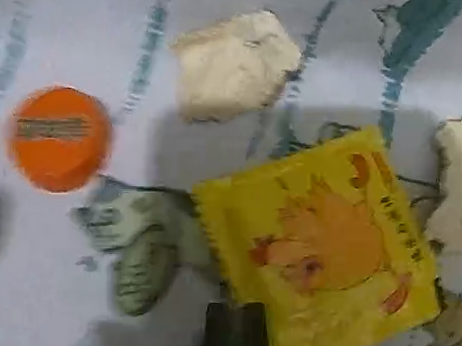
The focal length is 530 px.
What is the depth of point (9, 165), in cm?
14.4
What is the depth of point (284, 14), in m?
0.13
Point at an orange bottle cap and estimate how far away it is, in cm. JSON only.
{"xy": [58, 134], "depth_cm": 13.4}
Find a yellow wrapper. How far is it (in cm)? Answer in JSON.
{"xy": [317, 236], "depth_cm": 12.2}
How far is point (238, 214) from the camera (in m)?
0.12
